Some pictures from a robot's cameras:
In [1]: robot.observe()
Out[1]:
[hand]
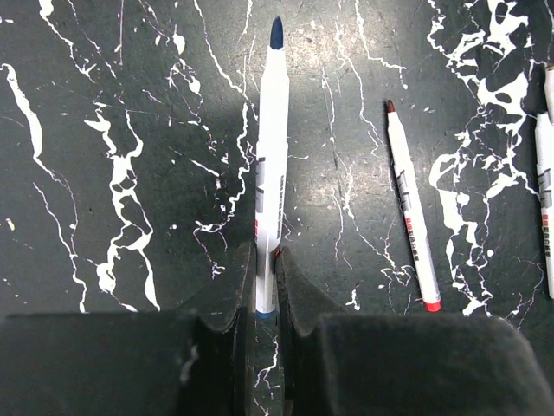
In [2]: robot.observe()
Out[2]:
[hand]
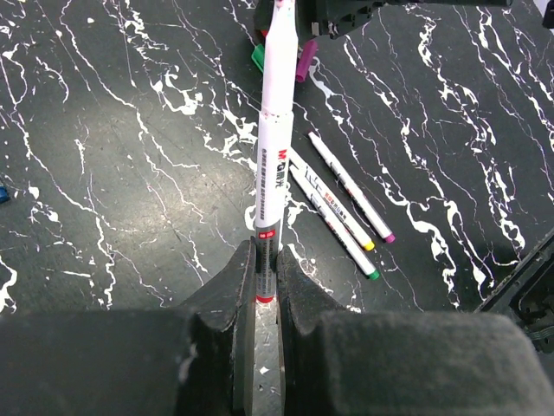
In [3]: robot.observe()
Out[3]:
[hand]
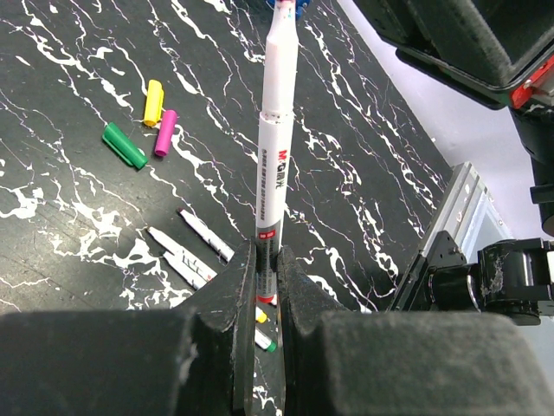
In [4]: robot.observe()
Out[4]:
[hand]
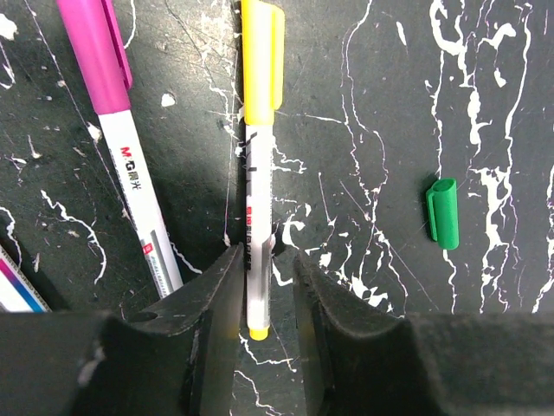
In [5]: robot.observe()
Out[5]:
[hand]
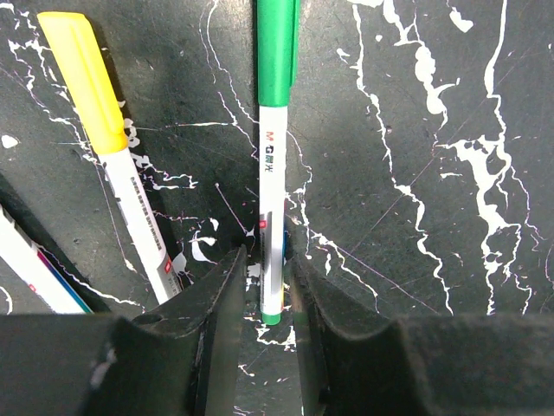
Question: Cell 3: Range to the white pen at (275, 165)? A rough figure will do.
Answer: roughly 104 millimetres

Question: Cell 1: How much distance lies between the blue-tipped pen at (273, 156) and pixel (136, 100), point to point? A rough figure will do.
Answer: roughly 113 millimetres

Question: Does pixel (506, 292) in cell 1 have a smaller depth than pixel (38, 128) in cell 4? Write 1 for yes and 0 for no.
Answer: 0

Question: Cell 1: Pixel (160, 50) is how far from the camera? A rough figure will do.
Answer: roughly 175 millimetres

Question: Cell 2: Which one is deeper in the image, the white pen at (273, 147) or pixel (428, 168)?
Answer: pixel (428, 168)

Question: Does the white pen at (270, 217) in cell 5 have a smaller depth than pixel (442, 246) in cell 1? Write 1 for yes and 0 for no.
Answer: 1

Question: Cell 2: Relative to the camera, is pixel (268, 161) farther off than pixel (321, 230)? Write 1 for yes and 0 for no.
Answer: 0

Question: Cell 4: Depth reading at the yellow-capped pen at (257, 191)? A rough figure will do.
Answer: roughly 133 millimetres

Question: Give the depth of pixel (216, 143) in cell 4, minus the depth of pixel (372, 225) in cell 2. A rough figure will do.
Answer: -195 millimetres

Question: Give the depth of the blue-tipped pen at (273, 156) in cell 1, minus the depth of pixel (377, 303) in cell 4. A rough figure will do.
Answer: -90 millimetres

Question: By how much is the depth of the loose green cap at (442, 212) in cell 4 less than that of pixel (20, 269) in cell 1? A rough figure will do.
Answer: 33 millimetres

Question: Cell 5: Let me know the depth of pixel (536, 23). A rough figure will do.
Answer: roughly 133 millimetres

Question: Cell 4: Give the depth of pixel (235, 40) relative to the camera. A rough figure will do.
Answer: roughly 120 millimetres

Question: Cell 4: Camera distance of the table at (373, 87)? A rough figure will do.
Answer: roughly 147 millimetres

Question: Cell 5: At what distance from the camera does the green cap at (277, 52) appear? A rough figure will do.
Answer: roughly 106 millimetres

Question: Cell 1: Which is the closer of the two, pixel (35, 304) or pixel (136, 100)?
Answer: pixel (136, 100)

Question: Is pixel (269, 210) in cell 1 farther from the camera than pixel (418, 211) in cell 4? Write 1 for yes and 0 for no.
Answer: 0

